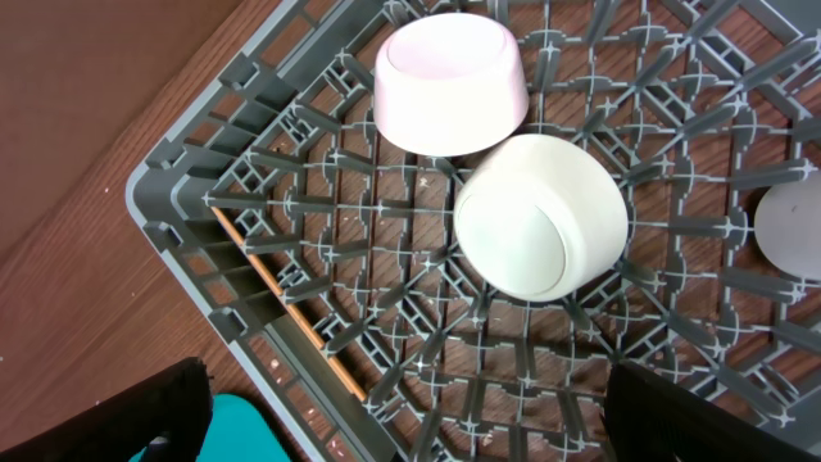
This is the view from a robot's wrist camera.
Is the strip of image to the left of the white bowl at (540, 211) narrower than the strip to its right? no
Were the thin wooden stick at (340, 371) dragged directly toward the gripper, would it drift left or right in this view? right
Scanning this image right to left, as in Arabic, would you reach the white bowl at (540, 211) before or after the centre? before
